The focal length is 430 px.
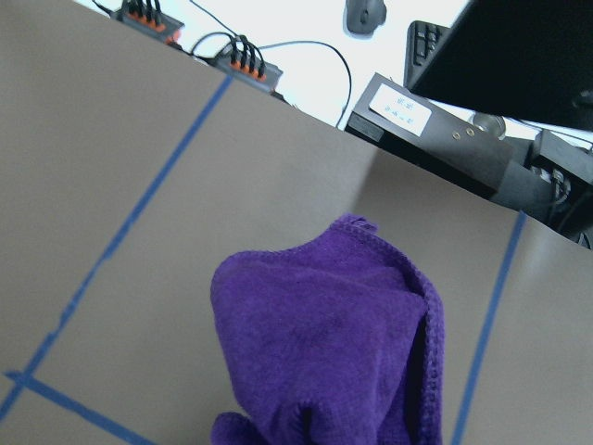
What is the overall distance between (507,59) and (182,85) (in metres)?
0.369

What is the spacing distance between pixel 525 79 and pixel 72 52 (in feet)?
1.739

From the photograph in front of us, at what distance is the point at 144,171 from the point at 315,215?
7.95 inches

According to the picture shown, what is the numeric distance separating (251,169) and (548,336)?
15.20 inches

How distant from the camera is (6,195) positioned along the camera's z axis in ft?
1.501

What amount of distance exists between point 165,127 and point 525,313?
469 millimetres

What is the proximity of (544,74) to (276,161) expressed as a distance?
0.988 ft

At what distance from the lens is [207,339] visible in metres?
0.432

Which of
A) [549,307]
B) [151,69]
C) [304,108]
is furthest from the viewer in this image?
[304,108]

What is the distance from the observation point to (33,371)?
40.2 centimetres

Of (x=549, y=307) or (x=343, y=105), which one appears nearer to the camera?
(x=549, y=307)

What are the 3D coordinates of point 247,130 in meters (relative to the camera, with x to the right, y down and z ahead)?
(-0.061, -0.111, 0.523)

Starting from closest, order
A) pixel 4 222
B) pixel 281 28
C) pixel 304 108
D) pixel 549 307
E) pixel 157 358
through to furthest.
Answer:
1. pixel 157 358
2. pixel 4 222
3. pixel 549 307
4. pixel 304 108
5. pixel 281 28

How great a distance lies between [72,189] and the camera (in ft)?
1.539

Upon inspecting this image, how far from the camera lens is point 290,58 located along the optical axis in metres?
0.680

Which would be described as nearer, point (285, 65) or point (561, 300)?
point (561, 300)

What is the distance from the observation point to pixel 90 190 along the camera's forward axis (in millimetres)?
471

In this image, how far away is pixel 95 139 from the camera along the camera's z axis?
1.618 ft

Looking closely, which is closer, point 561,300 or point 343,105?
point 561,300

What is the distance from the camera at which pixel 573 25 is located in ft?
1.255

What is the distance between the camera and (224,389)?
0.419 m

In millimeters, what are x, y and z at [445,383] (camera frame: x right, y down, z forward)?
(155, 170, 449)

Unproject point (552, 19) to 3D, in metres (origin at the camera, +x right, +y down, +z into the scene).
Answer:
(0.227, -0.180, 0.380)
